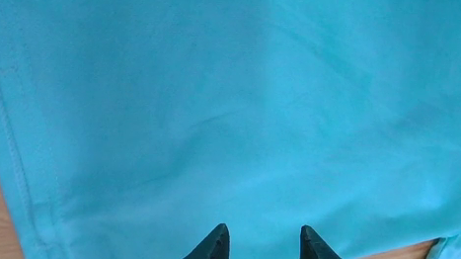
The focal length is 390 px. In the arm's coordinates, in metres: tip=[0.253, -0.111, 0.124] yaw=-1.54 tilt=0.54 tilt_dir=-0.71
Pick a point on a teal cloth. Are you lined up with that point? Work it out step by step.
Teal cloth: pixel (171, 89)
Spot straight below the gripper: (196, 136)
Gap right in the image ≈ -0.013 m
Gap up in the image ≈ 0.031 m
Image right, in the arm's axes = (cos(yaw), sin(yaw)) = (cos(-1.54), sin(-1.54)) = (0.031, -1.000)
Image up, in the arm's axes = (-sin(yaw), cos(yaw)) = (1.000, 0.031)
Move = gap right × image right + gap up × image up = -0.013 × (0.031, -1.000) + 0.031 × (1.000, 0.031) = (0.031, 0.014) m
Goal = tip + move = (0.253, -0.111) + (0.031, 0.014) = (0.284, -0.097) m
Distance to move = √(0.031² + 0.014²) = 0.034 m
Lined up (within 0.02 m)? 0.034 ≥ 0.02, so no
